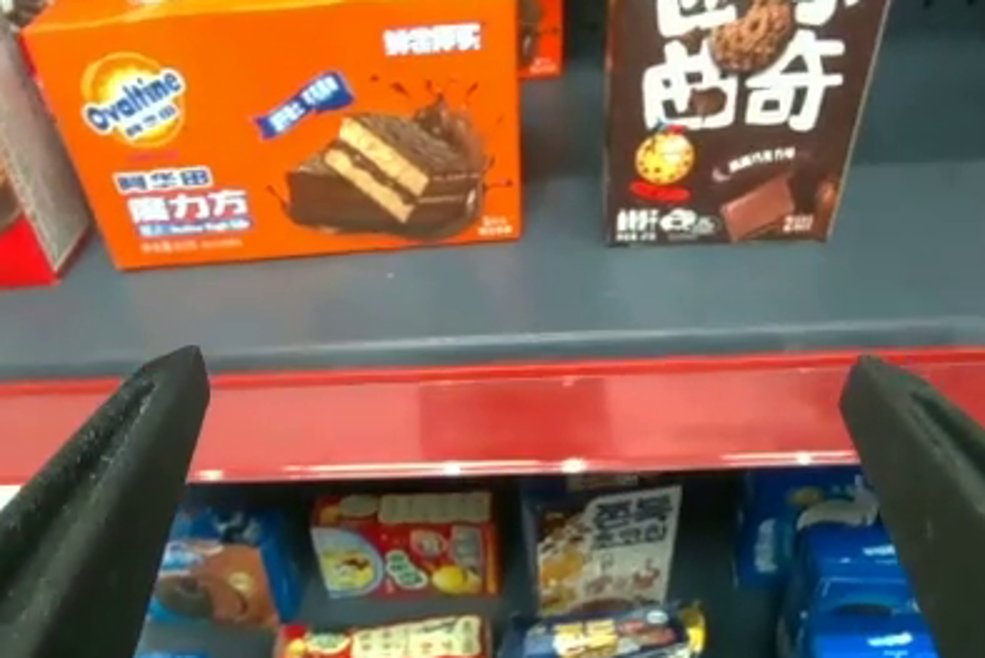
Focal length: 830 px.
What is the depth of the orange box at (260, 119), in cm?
31.6
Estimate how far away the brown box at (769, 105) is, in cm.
29.9
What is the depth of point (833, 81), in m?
0.289
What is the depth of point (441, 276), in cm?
33.2
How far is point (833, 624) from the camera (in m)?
0.517
